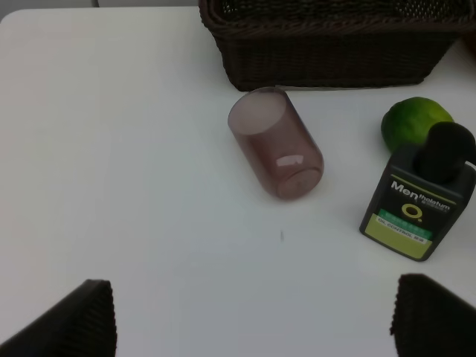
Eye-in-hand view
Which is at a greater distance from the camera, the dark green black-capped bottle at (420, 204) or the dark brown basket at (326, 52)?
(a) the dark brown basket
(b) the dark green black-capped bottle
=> (a)
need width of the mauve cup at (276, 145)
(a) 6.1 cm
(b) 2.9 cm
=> (a)
